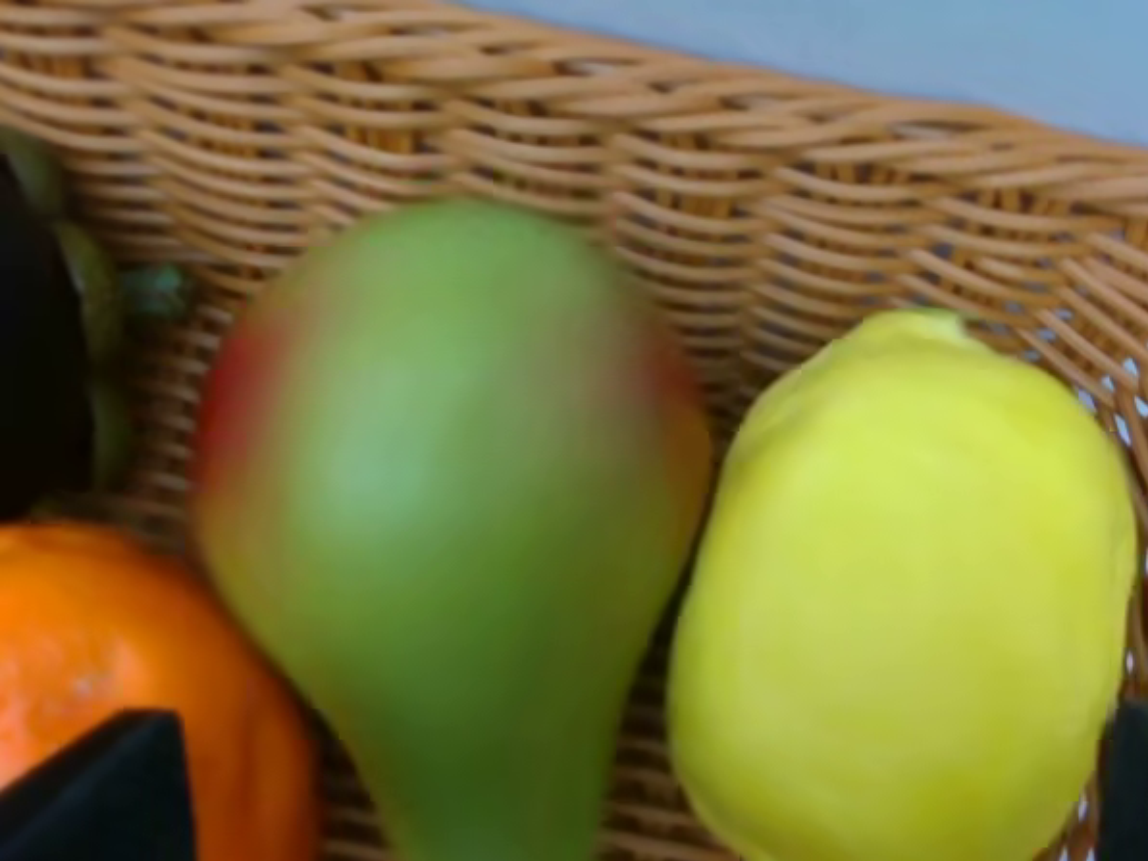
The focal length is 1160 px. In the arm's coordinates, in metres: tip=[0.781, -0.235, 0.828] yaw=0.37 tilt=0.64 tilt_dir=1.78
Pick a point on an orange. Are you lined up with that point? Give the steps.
Orange: at (108, 626)
Spot straight below the gripper: (612, 766)
Gap right in the picture ≈ -0.063 m
Gap up in the picture ≈ 0.017 m
Picture right, in the arm's axes = (cos(yaw), sin(yaw)) = (cos(0.37), sin(0.37)) = (0.932, 0.362)
Picture up, in the arm's axes = (-sin(yaw), cos(yaw)) = (-0.362, 0.932)
Move = gap right × picture right + gap up × picture up = -0.063 × (0.932, 0.362) + 0.017 × (-0.362, 0.932) = (-0.065, -0.007) m
Goal = tip + move = (0.781, -0.235) + (-0.065, -0.007) = (0.716, -0.242) m
Distance to move = √((-0.065)² + (-0.007)²) = 0.065 m
Lined up (within 0.02 m)? 0.065 ≥ 0.02, so no
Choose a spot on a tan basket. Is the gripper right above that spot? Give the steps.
Tan basket: at (781, 207)
Spot straight below the gripper: (612, 766)
Gap right in the picture ≈ 0.024 m
Gap up in the picture ≈ 0.080 m
Picture right, in the arm's axes = (cos(yaw), sin(yaw)) = (cos(0.37), sin(0.37)) = (0.932, 0.362)
Picture up, in the arm's axes = (-sin(yaw), cos(yaw)) = (-0.362, 0.932)
Move = gap right × picture right + gap up × picture up = 0.024 × (0.932, 0.362) + 0.080 × (-0.362, 0.932) = (-0.007, 0.083) m
Goal = tip + move = (0.781, -0.235) + (-0.007, 0.083) = (0.774, -0.152) m
Distance to move = √((-0.007)² + 0.083²) = 0.083 m
Lined up (within 0.02 m)? 0.083 ≥ 0.02, so no
